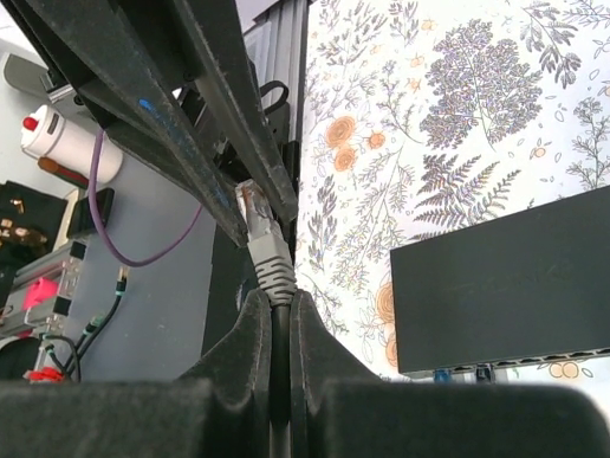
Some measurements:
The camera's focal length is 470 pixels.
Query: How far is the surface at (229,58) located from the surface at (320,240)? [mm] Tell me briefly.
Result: 344 millimetres
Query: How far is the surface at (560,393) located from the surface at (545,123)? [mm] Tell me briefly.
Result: 385 millimetres
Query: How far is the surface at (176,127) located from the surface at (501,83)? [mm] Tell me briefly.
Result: 359 millimetres
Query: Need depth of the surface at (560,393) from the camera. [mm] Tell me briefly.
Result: About 35 millimetres.
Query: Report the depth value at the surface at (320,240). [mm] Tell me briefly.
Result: Approximately 471 millimetres.
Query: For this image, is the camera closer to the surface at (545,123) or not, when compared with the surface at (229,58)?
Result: Nope.
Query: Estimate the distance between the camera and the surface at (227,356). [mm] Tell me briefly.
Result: Roughly 89 millimetres.
